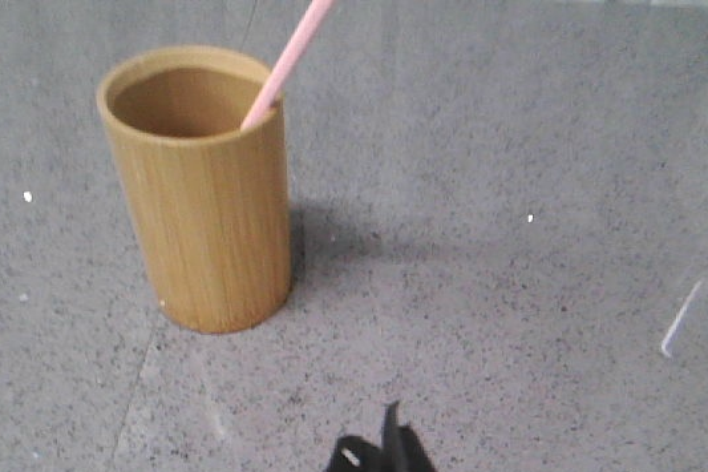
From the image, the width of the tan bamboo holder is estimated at 77 mm.
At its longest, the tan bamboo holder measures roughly 146 mm.
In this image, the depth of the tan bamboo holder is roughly 287 mm.
